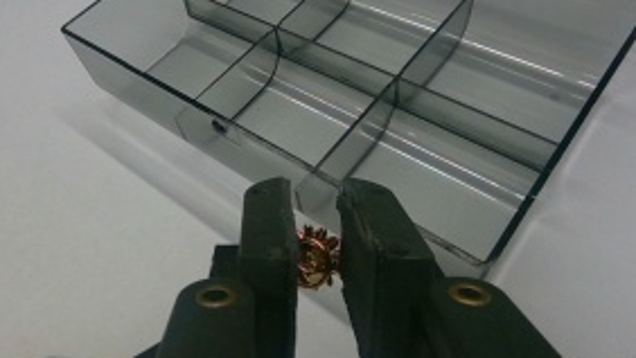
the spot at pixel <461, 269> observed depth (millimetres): 121
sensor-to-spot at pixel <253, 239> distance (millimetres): 79
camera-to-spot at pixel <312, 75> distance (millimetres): 218
